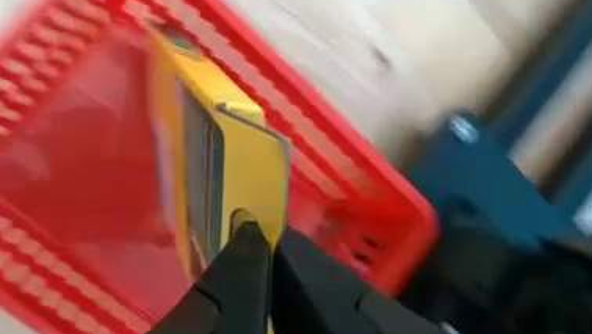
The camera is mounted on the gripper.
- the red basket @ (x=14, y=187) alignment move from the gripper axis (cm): 9.2 left, 2.5 down
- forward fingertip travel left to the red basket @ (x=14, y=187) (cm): 8.5
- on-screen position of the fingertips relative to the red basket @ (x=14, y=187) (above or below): below
